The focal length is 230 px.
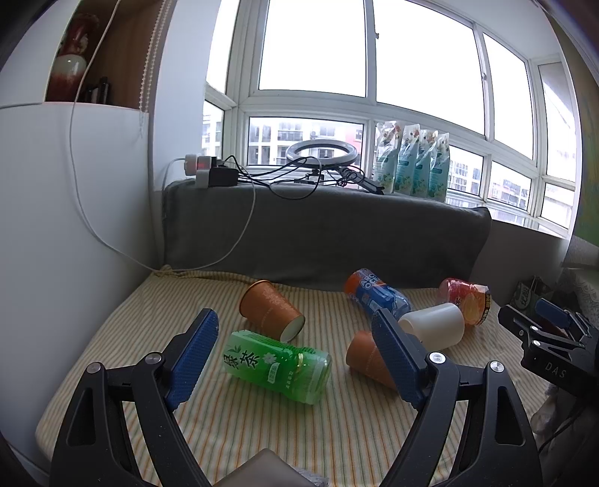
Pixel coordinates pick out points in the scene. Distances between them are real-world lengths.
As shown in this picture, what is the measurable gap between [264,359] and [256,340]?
0.088ft

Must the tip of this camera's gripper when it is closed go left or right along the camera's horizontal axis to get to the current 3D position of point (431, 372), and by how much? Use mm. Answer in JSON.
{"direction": "right", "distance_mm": 49}

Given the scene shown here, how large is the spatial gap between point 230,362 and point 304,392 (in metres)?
0.091

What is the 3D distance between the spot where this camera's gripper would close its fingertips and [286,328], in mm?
179

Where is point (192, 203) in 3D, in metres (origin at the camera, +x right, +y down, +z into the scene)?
(-0.225, -0.100, 0.463)

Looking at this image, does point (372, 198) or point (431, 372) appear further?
point (372, 198)

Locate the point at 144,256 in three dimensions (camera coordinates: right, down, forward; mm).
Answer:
(-357, 18, 463)

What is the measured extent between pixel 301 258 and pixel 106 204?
0.421m

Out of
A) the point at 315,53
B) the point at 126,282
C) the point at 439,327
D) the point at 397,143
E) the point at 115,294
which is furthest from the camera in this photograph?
the point at 315,53

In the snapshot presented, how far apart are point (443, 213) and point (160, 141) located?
70.2 centimetres

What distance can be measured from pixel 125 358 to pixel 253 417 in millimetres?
201

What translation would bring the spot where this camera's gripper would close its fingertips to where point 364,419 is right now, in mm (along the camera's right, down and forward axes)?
(76, 153, 65)

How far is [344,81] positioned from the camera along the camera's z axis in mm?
971

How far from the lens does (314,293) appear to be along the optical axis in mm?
444

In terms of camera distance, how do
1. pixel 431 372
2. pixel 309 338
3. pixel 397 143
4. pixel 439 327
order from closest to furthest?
pixel 431 372, pixel 439 327, pixel 309 338, pixel 397 143

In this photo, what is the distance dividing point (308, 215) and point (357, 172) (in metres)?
0.195

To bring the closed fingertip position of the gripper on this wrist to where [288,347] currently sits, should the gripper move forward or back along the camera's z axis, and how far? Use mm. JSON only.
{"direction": "forward", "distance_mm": 109}

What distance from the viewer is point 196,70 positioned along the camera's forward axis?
517 millimetres

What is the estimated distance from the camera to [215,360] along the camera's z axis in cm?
27.1

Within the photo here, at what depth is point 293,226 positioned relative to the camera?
0.467m

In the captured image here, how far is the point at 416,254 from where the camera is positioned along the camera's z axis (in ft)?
1.586

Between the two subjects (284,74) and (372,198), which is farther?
(284,74)

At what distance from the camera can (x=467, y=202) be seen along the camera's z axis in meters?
1.104

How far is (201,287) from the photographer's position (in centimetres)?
43.2

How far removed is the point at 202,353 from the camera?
0.090 m

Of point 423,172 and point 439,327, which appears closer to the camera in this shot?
point 439,327

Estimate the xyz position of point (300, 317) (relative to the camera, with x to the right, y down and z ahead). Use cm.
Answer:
(0.7, 9.5, 31.1)
